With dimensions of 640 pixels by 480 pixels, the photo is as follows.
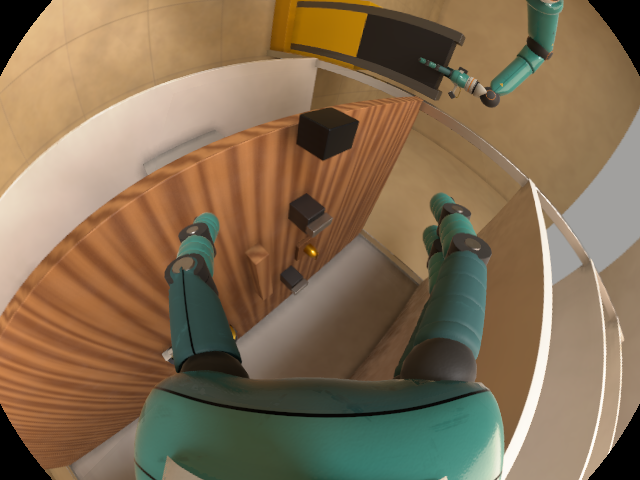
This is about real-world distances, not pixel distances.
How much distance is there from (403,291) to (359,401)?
1.10 metres

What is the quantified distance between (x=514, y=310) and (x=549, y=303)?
0.06 metres

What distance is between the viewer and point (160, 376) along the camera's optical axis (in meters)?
0.43

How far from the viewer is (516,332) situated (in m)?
0.19

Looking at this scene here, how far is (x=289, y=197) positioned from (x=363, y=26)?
0.77 meters

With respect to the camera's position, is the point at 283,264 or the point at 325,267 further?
the point at 325,267

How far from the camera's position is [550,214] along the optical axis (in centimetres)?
40.8

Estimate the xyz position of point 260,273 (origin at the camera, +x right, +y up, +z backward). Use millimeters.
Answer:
(-124, -70, -436)

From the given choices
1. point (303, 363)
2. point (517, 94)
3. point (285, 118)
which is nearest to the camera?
point (285, 118)

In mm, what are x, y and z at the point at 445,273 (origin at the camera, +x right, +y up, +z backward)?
(40, -11, -61)

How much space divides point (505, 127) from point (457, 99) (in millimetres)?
706

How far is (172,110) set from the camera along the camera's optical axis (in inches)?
18.17

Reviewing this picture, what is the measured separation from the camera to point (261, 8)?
0.57 m

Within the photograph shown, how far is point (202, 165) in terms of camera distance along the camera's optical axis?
20.8 cm

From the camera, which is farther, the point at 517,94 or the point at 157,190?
the point at 517,94

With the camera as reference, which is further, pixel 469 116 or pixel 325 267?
pixel 469 116

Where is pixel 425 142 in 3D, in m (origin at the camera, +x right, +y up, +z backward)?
(1.405, 1.299, -2.449)

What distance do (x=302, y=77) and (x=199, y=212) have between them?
812 mm

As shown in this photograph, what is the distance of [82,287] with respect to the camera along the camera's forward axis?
140 millimetres

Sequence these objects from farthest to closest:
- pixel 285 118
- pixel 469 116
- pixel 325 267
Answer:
pixel 469 116, pixel 325 267, pixel 285 118

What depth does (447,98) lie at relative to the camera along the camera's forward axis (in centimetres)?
202.8

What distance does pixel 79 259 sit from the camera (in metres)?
0.13

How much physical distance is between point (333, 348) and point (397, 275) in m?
0.50
